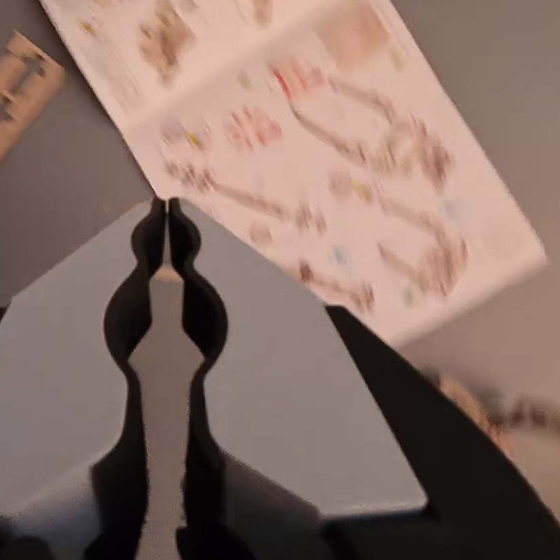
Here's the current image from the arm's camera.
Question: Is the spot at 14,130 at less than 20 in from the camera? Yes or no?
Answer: Yes.

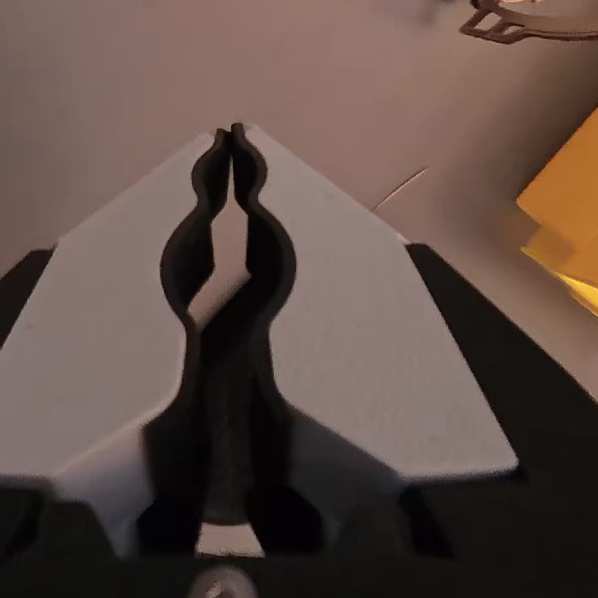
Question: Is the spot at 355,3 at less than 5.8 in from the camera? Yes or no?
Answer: No.

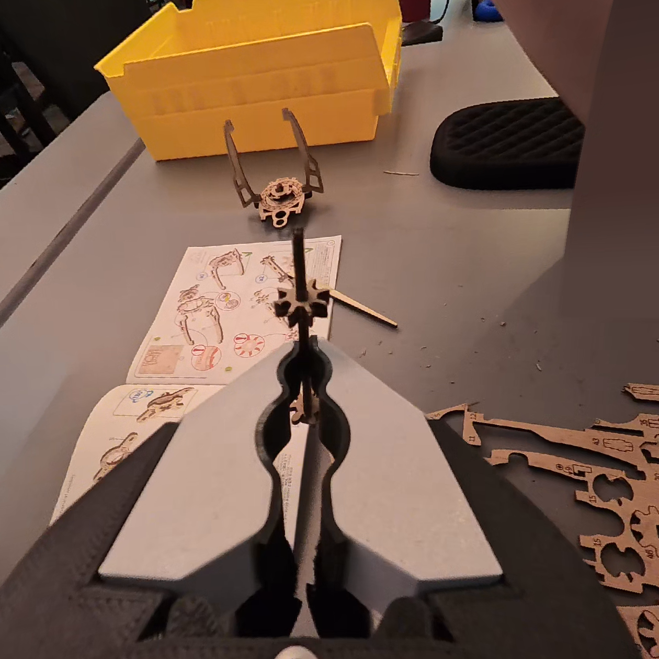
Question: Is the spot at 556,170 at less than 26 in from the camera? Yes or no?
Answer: Yes.

